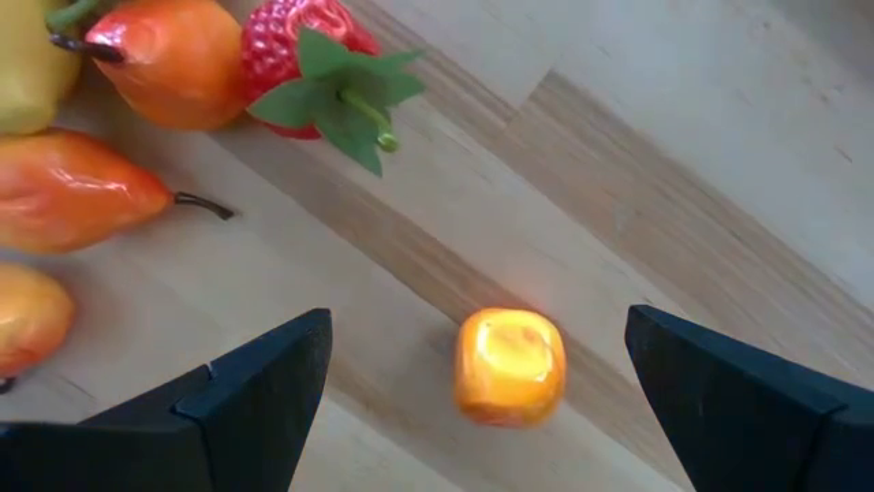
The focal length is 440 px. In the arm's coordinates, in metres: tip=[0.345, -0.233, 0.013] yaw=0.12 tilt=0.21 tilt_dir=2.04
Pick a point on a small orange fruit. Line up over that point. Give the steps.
Small orange fruit: at (510, 365)
Where the gripper would land: (487, 319)
Error right in the picture: about 0.005 m
Error up in the picture: about -0.009 m
Picture right, in the arm's axes = (cos(yaw), sin(yaw)) = (cos(0.12), sin(0.12)) = (0.993, 0.120)
Picture up, in the arm's axes = (-sin(yaw), cos(yaw)) = (-0.120, 0.993)
Move = error right * picture right + error up * picture up = 0.005 * (0.993, 0.120) + (-0.009) * (-0.120, 0.993) = (0.006, -0.008) m
Target = tip + move = (0.345, -0.233) + (0.006, -0.008) = (0.351, -0.241) m
Length of the move = sqrt(0.006^2 + (-0.008)^2) = 0.010 m
Lined up to begin with (within 0.02 m)? 0.010 < 0.02, so yes
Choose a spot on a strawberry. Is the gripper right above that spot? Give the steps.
Strawberry: at (307, 49)
Where the gripper would land: (487, 319)
Error right in the picture: about -0.035 m
Error up in the picture: about 0.059 m
Picture right, in the arm's axes = (cos(yaw), sin(yaw)) = (cos(0.12), sin(0.12)) = (0.993, 0.120)
Picture up, in the arm's axes = (-sin(yaw), cos(yaw)) = (-0.120, 0.993)
Move = error right * picture right + error up * picture up = -0.035 * (0.993, 0.120) + 0.059 * (-0.120, 0.993) = (-0.042, 0.054) m
Target = tip + move = (0.345, -0.233) + (-0.042, 0.054) = (0.303, -0.179) m
Length of the move = sqrt((-0.042)^2 + 0.054^2) = 0.068 m
Lined up (within 0.02 m)? 0.068 >= 0.02, so no
